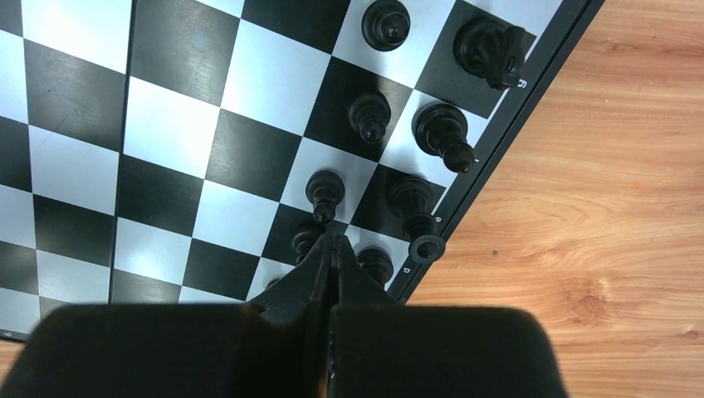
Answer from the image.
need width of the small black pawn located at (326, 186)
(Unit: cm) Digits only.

1.5

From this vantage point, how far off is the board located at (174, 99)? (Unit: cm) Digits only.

12.8

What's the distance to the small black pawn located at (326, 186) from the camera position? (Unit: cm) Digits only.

13.9

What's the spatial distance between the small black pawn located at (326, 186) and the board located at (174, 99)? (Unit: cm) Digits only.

6.4

